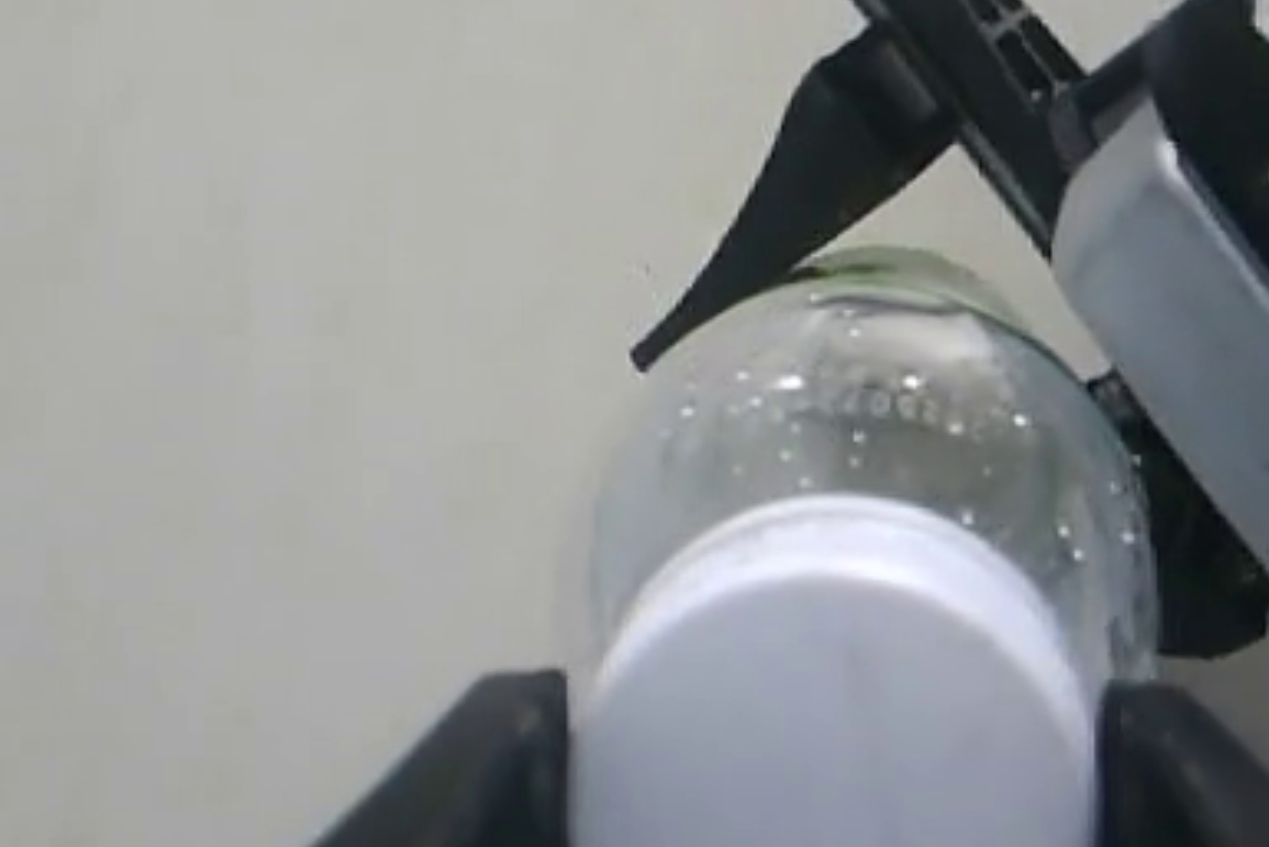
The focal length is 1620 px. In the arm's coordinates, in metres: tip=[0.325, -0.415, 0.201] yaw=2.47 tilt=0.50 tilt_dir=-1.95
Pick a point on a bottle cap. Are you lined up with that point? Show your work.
Bottle cap: pixel (835, 822)
Where the gripper would land: (1002, 645)
Offset right in the image ~ 0.002 m
Offset up in the image ~ 0.001 m
Image right, in the arm's axes = (cos(yaw), sin(yaw)) = (cos(2.47), sin(2.47)) = (-0.783, 0.622)
Image up, in the arm's axes = (-sin(yaw), cos(yaw)) = (-0.622, -0.783)
Move = offset right * image right + offset up * image up = 0.002 * (-0.783, 0.622) + 0.001 * (-0.622, -0.783) = (-0.002, 0.000) m
Goal = tip + move = (0.325, -0.415) + (-0.002, 0.000) = (0.323, -0.415) m
Distance to move = sqrt((-0.002)**2 + 0.000**2) = 0.002 m
Lined up (within 0.02 m)? 0.002 < 0.02, so yes
